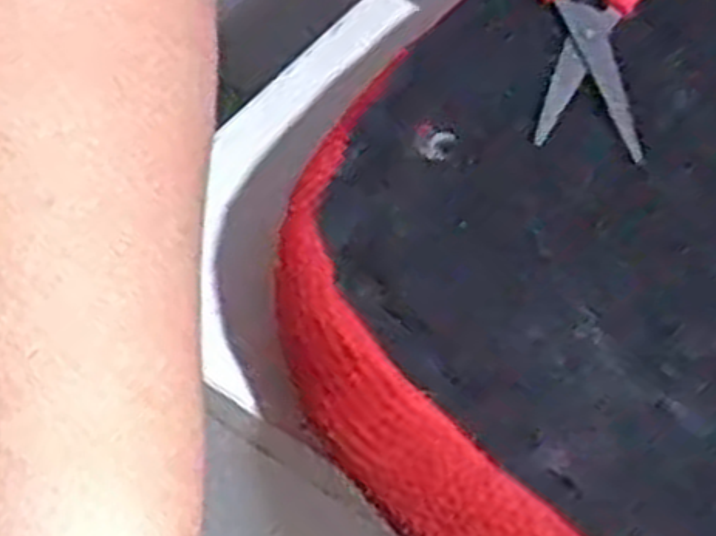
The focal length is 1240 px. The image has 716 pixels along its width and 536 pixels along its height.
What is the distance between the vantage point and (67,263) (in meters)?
0.18

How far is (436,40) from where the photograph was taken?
46.4 centimetres

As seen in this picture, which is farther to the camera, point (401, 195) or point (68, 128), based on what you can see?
point (401, 195)

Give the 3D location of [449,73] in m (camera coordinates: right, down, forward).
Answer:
(0.032, -0.070, 0.445)

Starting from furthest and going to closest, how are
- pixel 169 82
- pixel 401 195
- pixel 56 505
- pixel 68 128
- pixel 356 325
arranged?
pixel 401 195
pixel 356 325
pixel 169 82
pixel 68 128
pixel 56 505

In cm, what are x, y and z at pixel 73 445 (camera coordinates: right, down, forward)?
(-3.8, 2.4, 16.4)

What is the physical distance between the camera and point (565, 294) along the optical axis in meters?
0.38

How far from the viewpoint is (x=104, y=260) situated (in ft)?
0.60

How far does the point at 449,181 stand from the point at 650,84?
7.7 centimetres

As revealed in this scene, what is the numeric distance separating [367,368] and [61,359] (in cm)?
19.2

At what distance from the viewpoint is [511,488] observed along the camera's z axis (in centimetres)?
33.8

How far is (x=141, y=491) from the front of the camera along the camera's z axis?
6.52 inches

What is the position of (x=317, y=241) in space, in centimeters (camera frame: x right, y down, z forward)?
(-1.2, -0.8, 37.6)

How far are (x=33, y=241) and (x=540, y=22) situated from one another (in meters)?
0.31

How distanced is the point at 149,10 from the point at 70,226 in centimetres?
5.1

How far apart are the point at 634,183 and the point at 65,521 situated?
28.7cm

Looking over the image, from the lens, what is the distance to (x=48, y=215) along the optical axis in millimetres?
181

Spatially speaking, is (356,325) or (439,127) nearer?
(356,325)

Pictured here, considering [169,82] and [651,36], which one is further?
[651,36]

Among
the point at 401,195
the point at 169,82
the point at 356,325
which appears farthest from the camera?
the point at 401,195

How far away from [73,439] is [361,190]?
24.3cm

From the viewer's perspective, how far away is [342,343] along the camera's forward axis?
361mm

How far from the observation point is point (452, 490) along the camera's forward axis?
0.34m
